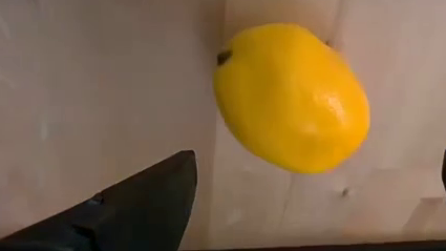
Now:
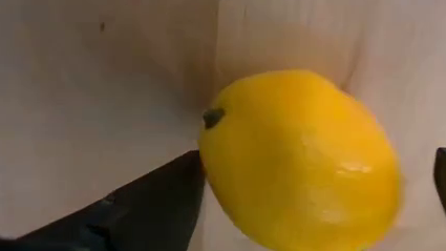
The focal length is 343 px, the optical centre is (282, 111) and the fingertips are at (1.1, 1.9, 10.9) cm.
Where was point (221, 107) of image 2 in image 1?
[230, 50]
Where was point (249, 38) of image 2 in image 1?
out of view
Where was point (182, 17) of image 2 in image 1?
out of view
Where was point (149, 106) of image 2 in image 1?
[174, 47]
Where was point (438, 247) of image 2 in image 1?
[412, 189]
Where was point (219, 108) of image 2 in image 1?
[229, 50]
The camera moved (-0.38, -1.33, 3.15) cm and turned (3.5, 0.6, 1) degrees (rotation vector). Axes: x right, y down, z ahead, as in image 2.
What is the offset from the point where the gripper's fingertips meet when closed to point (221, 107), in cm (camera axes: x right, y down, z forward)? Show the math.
Same point in image 1: (230, 50)
Lens distortion: small
Without the rotation = (230, 50) rotated by (-3.5, -0.6, -1) degrees = (226, 72)
Shift in y = 72 - 107 = -35 px
Pixels from centre = 72 - 111 = -39 px
Depth = (focal length × move down - pixels from centre × move ahead) / shift = (343 × (-1.33) - (-39) × 3.15) / (-35) = (-456.19 - (-122.85)) / (-35) = -333.34 / (-35) = 9.5 cm
Right of the camera = (x - centre x) × depth / focal length = (221 - 282) × 9.5 / 343 = -1.7 cm
Down from the camera = (y - centre y) × depth / focal length = (107 - 111) × 9.5 / 343 = -0.1 cm
Offset = (right, down, depth) - fingertips = (-1.7, -0.1, 9.5) - (1.1, 1.9, 10.9) = (-2.8, -2.0, -1.4) cm
Between the fingers? no
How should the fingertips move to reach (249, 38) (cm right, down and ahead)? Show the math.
Same point in image 1: out of view, so can't triangulate
Depth ≈ 10.9 cm
Right of the camera = (x - centre x) × depth / focal length = (249 - 282) × 10.9 / 343 = -1.0 cm
Down from the camera = (y - centre y) × depth / focal length = (38 - 111) × 10.9 / 343 = -2.3 cm
Offset = (right, down, depth) - fingertips = (-1.0, -2.3, 10.9) - (1.1, 1.9, 10.9) = (-2.1, -4.2, 0.0) cm
Between the fingers? no
